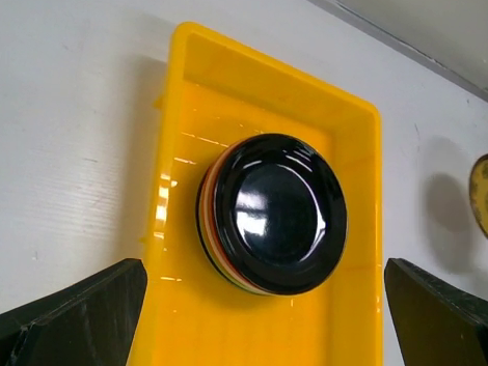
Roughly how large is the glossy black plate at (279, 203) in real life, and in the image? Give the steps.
Physical span: about 14.5 cm
Opposite edges: (280, 134), (280, 293)
Span in the image = 293 - 134 = 159 px
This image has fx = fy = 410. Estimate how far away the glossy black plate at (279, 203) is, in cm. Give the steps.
Depth = focal length * physical span / span in the image = 410 * 14.5 / 159 = 37.4 cm
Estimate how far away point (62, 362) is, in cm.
9.5
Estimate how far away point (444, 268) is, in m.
0.592
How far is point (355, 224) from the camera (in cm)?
45.0
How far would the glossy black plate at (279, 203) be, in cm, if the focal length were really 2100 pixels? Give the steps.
Depth = focal length * physical span / span in the image = 2100 * 14.5 / 159 = 191.5 cm
